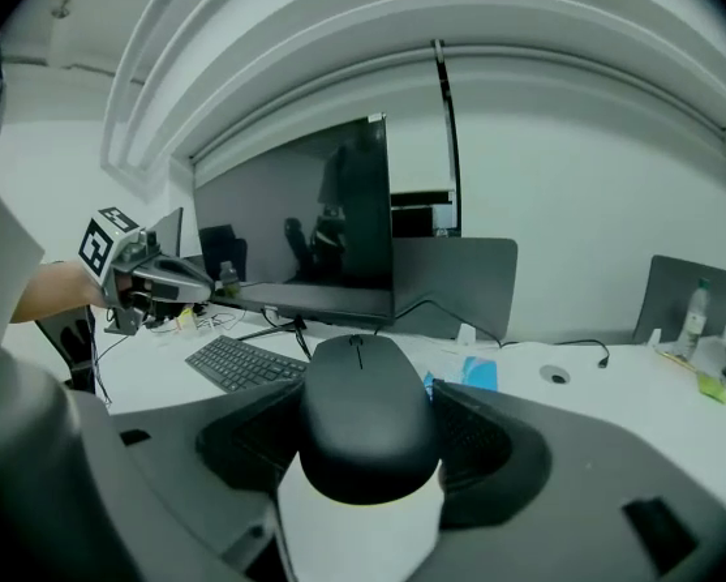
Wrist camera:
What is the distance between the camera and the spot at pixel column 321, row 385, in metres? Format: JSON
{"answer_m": 0.08}
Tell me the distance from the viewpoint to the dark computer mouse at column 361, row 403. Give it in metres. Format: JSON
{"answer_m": 0.07}
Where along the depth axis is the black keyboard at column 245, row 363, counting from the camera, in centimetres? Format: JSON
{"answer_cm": 38}
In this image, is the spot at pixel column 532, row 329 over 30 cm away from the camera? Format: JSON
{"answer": true}
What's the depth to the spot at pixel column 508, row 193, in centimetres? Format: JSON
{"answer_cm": 51}
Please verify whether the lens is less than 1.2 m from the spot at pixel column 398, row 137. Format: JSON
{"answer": true}
